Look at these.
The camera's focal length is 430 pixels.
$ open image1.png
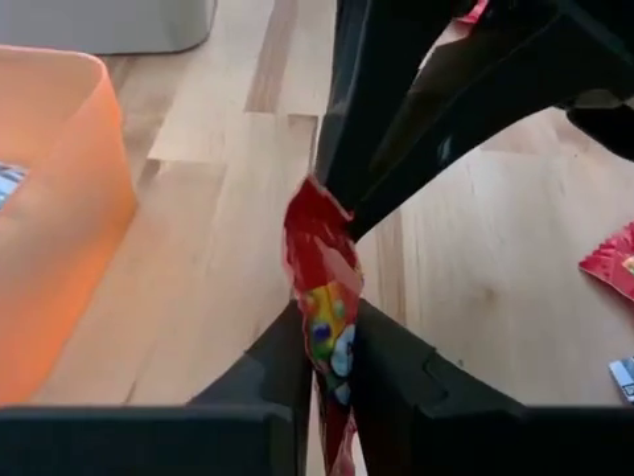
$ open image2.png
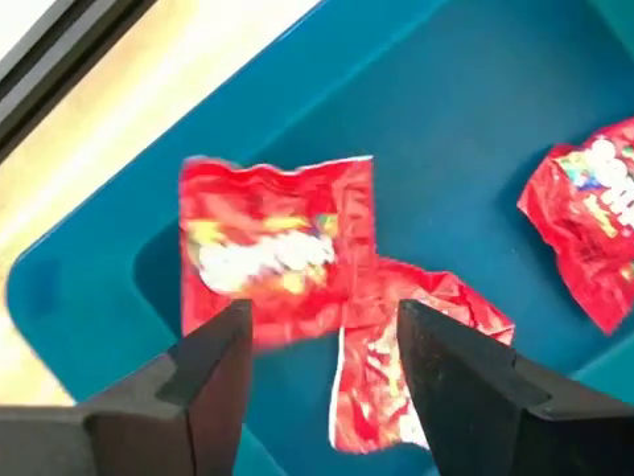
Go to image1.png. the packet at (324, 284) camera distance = 86 millimeters
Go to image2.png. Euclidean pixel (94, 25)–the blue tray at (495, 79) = 172 millimeters
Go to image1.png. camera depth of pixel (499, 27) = 106 millimeters
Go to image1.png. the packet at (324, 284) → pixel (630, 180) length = 208 millimeters
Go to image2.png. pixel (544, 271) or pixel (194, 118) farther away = pixel (544, 271)
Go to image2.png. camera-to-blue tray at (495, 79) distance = 187 millimeters
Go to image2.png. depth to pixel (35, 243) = 127 millimeters
